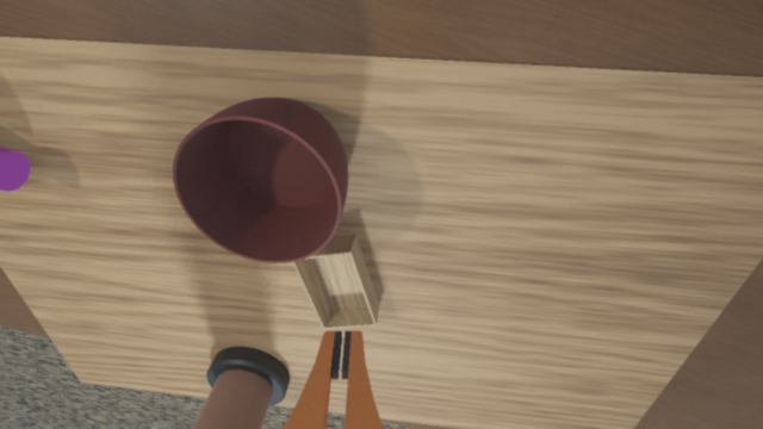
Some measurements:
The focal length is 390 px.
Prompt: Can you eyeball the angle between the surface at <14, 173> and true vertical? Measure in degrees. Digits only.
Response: 0

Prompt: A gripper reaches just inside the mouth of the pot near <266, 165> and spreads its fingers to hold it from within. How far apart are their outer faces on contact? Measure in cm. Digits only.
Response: 10.0

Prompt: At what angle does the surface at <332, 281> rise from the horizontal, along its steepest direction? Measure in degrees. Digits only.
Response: 0

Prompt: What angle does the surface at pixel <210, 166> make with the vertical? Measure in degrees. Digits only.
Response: 9

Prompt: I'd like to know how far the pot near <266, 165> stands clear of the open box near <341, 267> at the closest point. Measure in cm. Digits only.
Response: 2.7

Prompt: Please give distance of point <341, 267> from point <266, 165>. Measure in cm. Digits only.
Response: 11.0

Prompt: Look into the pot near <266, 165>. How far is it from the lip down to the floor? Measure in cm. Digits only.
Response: 5.7

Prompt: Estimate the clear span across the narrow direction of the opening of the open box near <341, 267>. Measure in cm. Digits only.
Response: 4.7

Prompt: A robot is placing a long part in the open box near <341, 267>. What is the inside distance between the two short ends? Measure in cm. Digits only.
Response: 8.1

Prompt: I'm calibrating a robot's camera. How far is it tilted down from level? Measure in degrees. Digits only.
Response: 55

